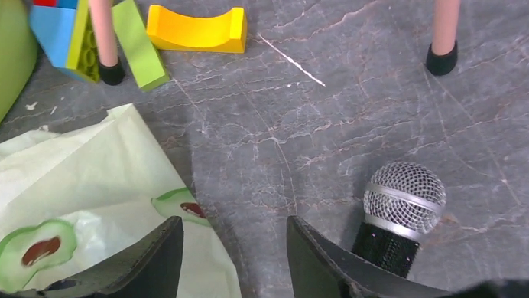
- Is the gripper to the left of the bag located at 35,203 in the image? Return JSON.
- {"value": false}
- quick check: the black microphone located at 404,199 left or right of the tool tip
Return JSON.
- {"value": "right"}
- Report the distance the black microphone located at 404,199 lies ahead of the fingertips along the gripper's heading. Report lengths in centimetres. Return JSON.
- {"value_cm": 3.9}
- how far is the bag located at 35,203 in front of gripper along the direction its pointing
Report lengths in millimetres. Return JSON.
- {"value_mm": 31}
